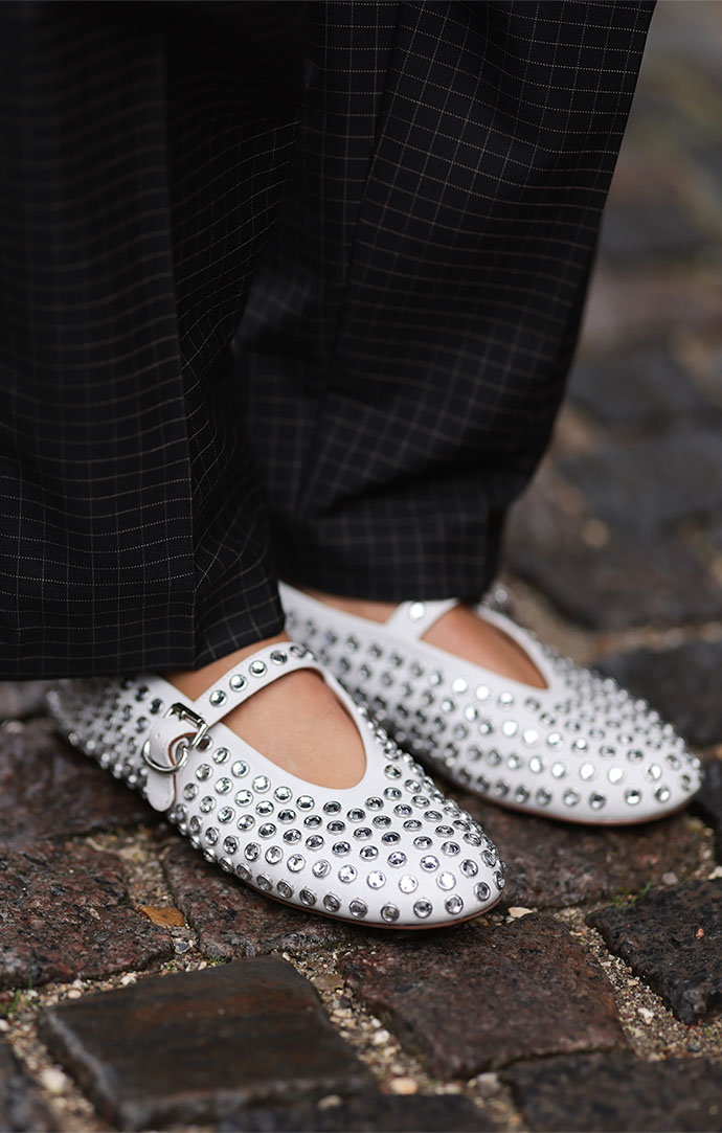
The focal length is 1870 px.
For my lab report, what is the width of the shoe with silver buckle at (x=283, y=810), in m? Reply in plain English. Maybe 0.084 m.
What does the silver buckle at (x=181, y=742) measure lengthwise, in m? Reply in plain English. I'd put the silver buckle at (x=181, y=742) at 0.029 m.
